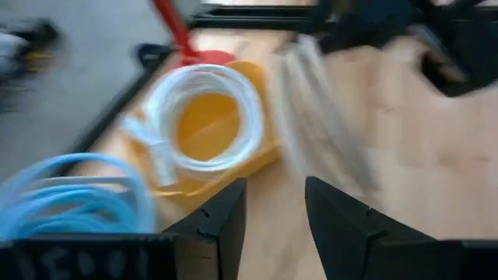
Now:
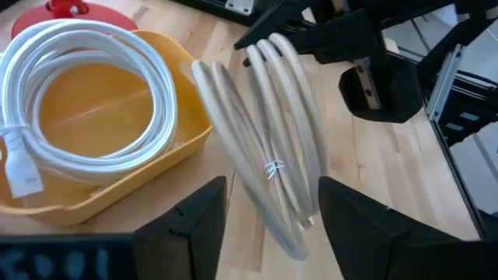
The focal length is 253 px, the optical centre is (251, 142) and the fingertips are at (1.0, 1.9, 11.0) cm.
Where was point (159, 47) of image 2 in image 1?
[249, 72]
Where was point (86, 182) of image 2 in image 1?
[199, 178]
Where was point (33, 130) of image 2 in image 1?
[173, 144]
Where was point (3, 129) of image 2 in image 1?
[155, 144]
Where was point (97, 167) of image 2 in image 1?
[205, 168]
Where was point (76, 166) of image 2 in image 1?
[193, 168]
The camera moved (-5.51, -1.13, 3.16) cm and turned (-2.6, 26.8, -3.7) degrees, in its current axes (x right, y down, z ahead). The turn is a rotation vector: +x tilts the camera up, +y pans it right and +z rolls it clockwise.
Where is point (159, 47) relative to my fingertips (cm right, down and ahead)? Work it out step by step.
Same point in image 1: (249, 72)
Lens distortion: small
With the camera's turn undone = (249, 72) rotated by (2.6, -26.8, 3.7) degrees = (126, 46)
Parallax in x = 126 - 159 = -33 px
Pixels from centre = 126 - 251 = -125 px
Depth = (focal length * move right - pixels from centre * move ahead) / parallax = (253 * (-5.51) - (-125) * 3.16) / (-33) = (-1394.03 - (-395)) / (-33) = -999.03 / (-33) = 30.3 cm
Right of the camera: about -11.0 cm
Down from the camera: about -11.5 cm
Offset = (right, down, depth) - fingertips = (-11.0, -11.5, 30.3) - (1.0, 1.9, 11.0) = (-12.0, -13.4, 19.3) cm
Between the fingers? no
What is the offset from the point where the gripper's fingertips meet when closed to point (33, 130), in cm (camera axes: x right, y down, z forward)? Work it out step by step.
Same point in image 1: (173, 144)
Lens distortion: small, but there's too little parallax to triangulate reliably
Depth: about 20.2 cm
Right of the camera: about -17.7 cm
Down from the camera: about -1.0 cm
Offset = (right, down, depth) - fingertips = (-17.7, -1.0, 20.2) - (1.0, 1.9, 11.0) = (-18.7, -2.9, 9.2) cm
Between the fingers? no
